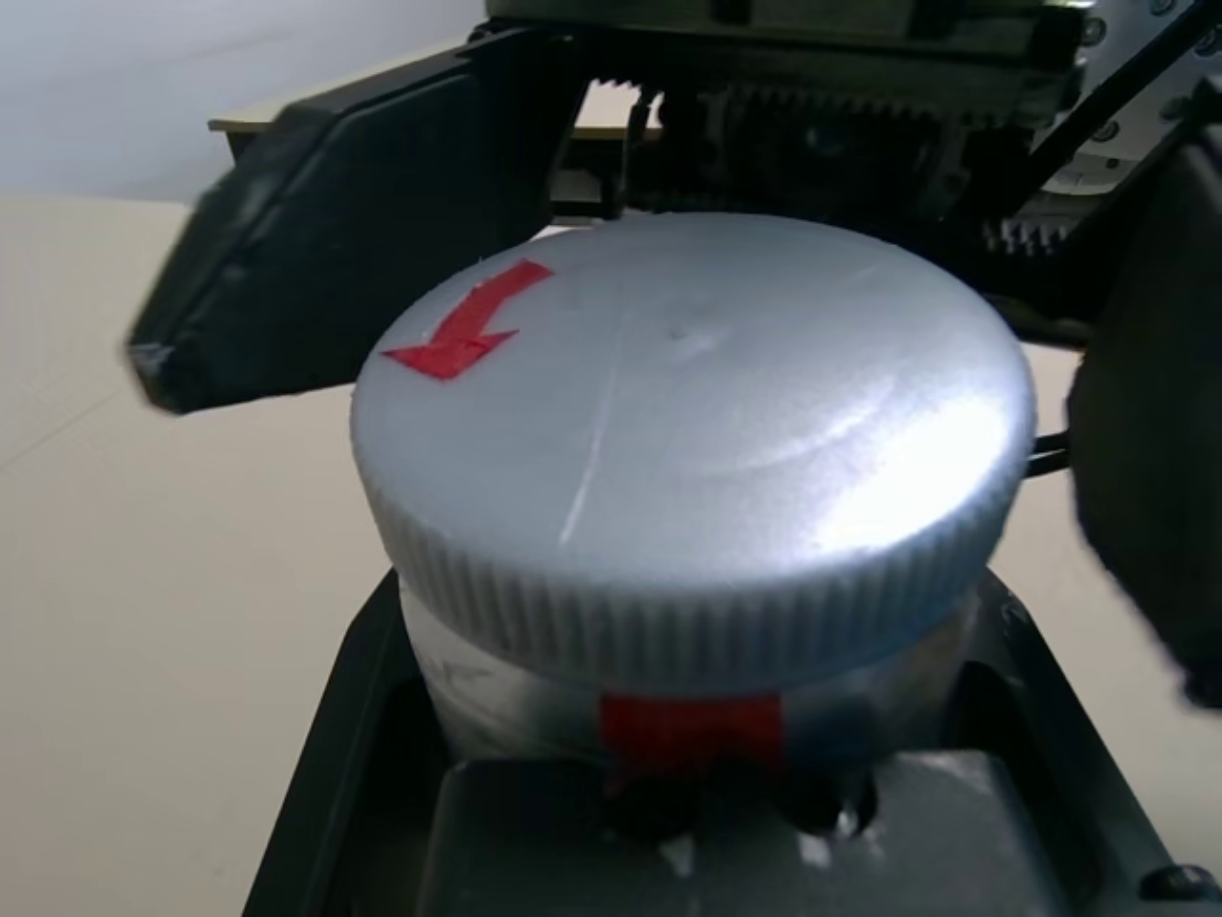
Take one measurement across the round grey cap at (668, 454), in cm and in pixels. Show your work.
Real span ≈ 5.7 cm
Opposite edges: (356, 454), (1026, 454)
Apparent span = 1026 − 356 = 670 px
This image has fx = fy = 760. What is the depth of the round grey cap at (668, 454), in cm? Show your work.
Depth = focal length × real span ÷ apparent span = 760 × 5.7 ÷ 670 = 6.5 cm
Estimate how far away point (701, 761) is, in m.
0.06
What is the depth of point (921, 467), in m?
0.06
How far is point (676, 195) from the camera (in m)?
0.14
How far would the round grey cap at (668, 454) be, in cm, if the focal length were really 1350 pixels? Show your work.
Depth = focal length × real span ÷ apparent span = 1350 × 5.7 ÷ 670 = 11.5 cm
